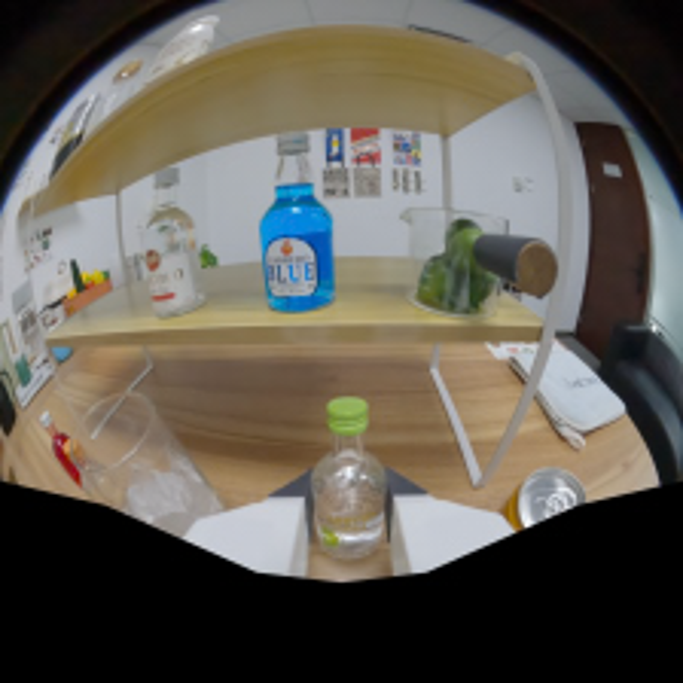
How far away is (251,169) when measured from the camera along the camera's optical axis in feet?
5.130

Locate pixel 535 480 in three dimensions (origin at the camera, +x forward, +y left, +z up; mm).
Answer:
(97, -102, -73)

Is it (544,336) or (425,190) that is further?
(425,190)

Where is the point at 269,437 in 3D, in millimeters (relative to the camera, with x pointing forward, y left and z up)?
(262, 76, -99)

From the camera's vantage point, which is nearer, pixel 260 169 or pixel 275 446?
pixel 275 446

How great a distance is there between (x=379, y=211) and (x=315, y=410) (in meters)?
1.761

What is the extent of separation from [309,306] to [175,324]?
80mm

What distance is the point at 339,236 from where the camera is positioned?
70.96 inches

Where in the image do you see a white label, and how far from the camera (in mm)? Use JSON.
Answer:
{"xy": [172, 282], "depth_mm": 134}

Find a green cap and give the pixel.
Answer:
(346, 416)

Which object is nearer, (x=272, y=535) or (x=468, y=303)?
(x=272, y=535)

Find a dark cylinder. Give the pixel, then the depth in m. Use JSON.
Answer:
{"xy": [516, 263], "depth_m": 0.067}

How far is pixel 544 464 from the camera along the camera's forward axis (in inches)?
7.60

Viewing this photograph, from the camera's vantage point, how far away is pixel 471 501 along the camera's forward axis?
0.590 feet

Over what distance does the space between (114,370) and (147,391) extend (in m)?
0.157

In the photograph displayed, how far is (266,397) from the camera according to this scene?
0.322 m

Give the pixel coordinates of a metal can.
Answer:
[550,495]

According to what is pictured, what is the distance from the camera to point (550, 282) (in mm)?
66

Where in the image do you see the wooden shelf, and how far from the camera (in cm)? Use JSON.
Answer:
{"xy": [230, 321], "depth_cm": 13.1}

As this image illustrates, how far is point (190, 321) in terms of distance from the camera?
13.5cm

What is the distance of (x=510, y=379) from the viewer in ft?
1.095

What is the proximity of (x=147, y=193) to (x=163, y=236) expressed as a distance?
1.532 m
